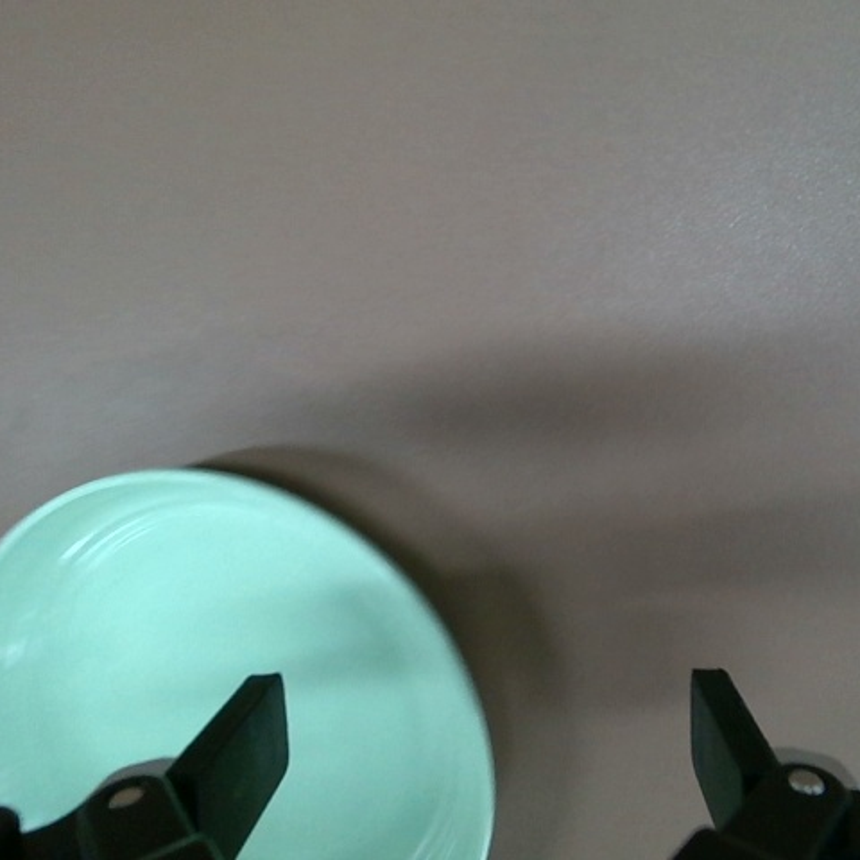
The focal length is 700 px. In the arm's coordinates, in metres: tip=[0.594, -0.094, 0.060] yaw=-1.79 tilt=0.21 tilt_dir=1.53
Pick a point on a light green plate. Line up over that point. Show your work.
Light green plate: pixel (189, 626)
Where the gripper would land: (537, 588)
Error right in the image ≈ -0.126 m
Error up in the image ≈ -0.021 m
Image right, in the arm's axes = (cos(yaw), sin(yaw)) = (cos(-1.79), sin(-1.79)) = (-0.217, -0.976)
Image up, in the arm's axes = (-sin(yaw), cos(yaw)) = (0.976, -0.217)
Move = error right * image right + error up * image up = -0.126 * (-0.217, -0.976) + (-0.021) * (0.976, -0.217) = (0.007, 0.128) m
Target = tip + move = (0.594, -0.094) + (0.007, 0.128) = (0.601, 0.034) m
Length of the move = sqrt(0.007^2 + 0.128^2) = 0.128 m
Lined up already (within 0.02 m)? 0.128 >= 0.02, so no
